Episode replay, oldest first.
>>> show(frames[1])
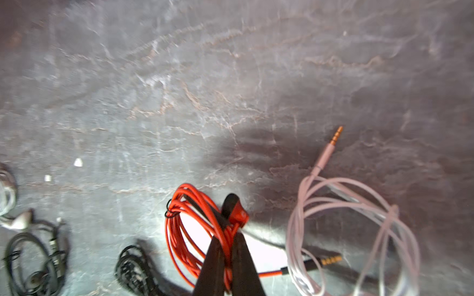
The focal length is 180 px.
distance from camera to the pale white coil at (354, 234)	4.9 in
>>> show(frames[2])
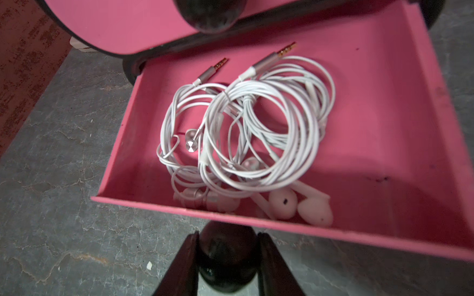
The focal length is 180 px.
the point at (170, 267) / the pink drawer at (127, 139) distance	4.1 in
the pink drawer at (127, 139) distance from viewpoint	5.5 in
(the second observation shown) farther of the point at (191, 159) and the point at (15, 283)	The point at (15, 283)
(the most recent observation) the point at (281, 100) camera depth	4.3 in
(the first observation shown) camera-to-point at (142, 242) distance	6.3 in
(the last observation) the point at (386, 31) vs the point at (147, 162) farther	The point at (147, 162)
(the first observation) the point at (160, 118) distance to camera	6.1 in
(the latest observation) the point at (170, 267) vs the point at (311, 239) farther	The point at (311, 239)
